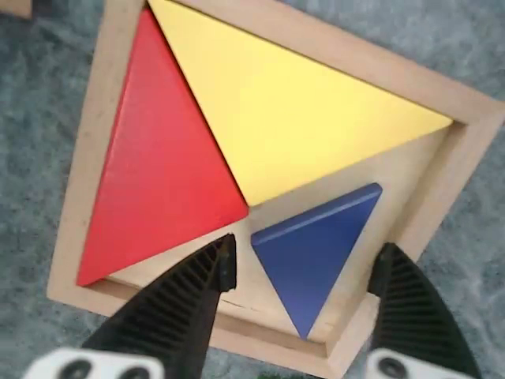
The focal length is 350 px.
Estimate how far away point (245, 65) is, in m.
0.11
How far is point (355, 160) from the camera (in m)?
0.12
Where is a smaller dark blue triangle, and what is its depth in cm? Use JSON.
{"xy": [316, 238], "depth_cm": 13.3}
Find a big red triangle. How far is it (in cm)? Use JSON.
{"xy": [149, 166], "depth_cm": 12.0}
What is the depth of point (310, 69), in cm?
10.9
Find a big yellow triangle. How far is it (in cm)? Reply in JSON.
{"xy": [277, 110], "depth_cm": 11.3}
